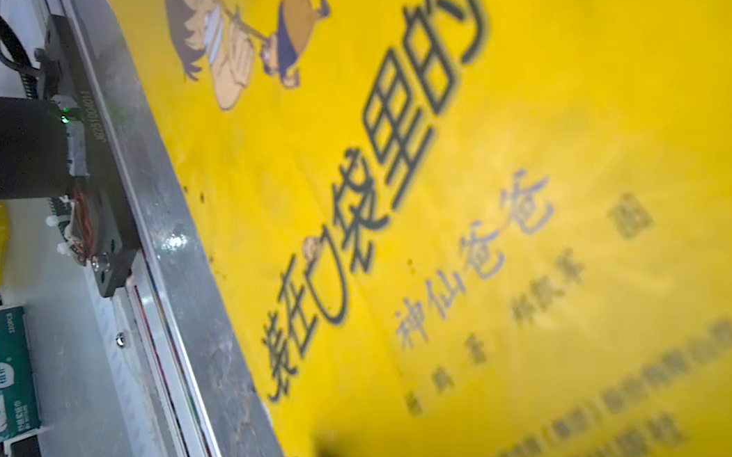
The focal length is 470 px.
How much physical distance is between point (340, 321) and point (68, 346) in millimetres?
474

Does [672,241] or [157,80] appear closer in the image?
[672,241]

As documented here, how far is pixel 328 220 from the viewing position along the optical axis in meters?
0.09

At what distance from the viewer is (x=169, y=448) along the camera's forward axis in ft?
0.99

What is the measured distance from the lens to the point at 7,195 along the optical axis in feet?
1.04

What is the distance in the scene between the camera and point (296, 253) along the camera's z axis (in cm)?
10.0

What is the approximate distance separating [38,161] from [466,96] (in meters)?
0.33

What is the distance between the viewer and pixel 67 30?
366 millimetres

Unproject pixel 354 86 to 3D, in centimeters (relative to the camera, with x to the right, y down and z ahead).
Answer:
(-0.1, -2.3, 8.0)

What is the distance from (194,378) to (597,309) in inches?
9.98

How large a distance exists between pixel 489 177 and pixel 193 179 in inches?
3.94

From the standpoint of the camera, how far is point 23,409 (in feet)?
1.99

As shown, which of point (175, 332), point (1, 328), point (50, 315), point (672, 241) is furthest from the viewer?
point (1, 328)

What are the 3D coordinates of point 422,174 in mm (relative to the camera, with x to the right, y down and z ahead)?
(9, -8, 70)

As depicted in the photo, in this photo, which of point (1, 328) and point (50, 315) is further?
point (1, 328)

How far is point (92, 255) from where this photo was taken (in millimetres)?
351

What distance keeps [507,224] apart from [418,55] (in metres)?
0.03

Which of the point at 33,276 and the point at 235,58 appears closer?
the point at 235,58

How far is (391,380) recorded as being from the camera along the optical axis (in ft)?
0.27

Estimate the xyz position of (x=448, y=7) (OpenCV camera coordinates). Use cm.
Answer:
(1.2, -2.8, 6.2)

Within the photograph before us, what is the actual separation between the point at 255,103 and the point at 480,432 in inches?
3.06

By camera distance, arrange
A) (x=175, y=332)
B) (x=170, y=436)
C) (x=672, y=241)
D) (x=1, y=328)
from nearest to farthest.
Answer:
1. (x=672, y=241)
2. (x=175, y=332)
3. (x=170, y=436)
4. (x=1, y=328)

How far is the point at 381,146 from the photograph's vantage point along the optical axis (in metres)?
0.08
